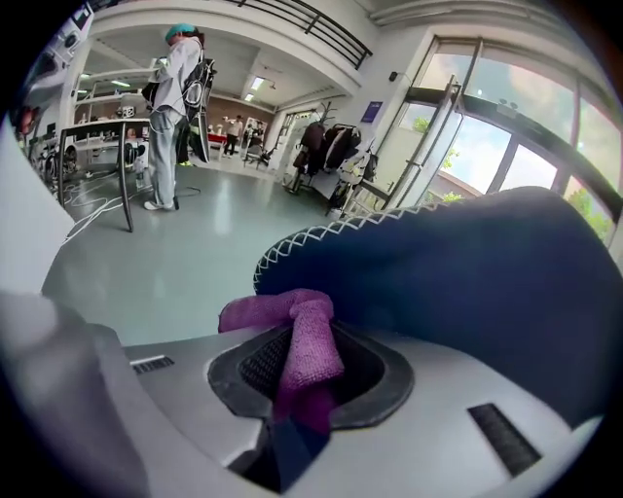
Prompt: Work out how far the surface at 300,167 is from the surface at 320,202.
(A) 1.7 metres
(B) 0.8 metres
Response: (B) 0.8 metres

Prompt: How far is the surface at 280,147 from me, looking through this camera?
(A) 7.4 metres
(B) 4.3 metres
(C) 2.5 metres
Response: (B) 4.3 metres

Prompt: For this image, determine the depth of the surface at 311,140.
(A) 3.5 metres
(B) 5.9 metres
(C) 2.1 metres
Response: (C) 2.1 metres

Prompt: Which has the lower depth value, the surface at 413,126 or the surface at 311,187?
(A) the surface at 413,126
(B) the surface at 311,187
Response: (A) the surface at 413,126

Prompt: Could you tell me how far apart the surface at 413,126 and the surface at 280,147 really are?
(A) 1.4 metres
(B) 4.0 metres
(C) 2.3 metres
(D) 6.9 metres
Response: (B) 4.0 metres

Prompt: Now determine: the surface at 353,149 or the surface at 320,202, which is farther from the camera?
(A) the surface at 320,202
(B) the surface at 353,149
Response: (A) the surface at 320,202

